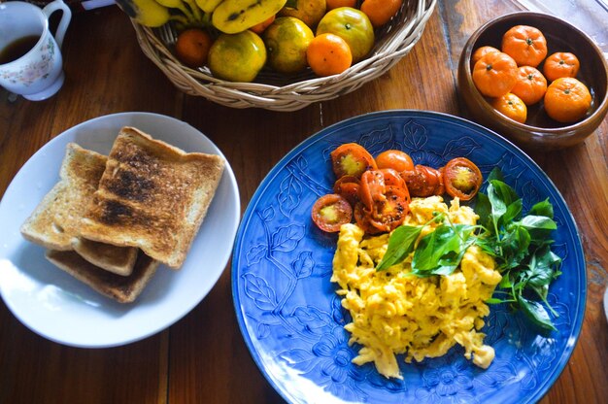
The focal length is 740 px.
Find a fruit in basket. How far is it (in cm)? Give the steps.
Location: (350, 29)
Opposite edges: (326, 13), (373, 47)
Size in pixels = sqrt((373 - 326)^2 + (47 - 13)^2) = 58 px
Actual size: about 5.4 cm
Depth = focal length * actual size / size in pixels = 740 * 5.4 / 58 = 68.9 cm
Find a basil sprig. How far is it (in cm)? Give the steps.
Location: (498, 242)
Opposite edges: (393, 232), (560, 259)
Size in pixels = sqrt((560 - 393)^2 + (259 - 232)^2) = 169 px
Actual size: about 14.4 cm
Depth = focal length * actual size / size in pixels = 740 * 14.4 / 169 = 63.1 cm
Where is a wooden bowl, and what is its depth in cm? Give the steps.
Location: (535, 113)
Opposite edges: (463, 52), (607, 111)
Size in pixels = sqrt((607 - 463)^2 + (111 - 52)^2) = 156 px
Actual size: about 15.0 cm
Depth = focal length * actual size / size in pixels = 740 * 15.0 / 156 = 71.2 cm
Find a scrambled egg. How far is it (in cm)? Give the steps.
Location: (413, 297)
Opposite edges: (333, 276), (487, 315)
Size in pixels = sqrt((487 - 333)^2 + (315 - 276)^2) = 159 px
Actual size: about 13.2 cm
Depth = focal length * actual size / size in pixels = 740 * 13.2 / 159 = 61.4 cm
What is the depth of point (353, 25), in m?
0.693
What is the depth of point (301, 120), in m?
0.725
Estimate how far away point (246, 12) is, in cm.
63.9
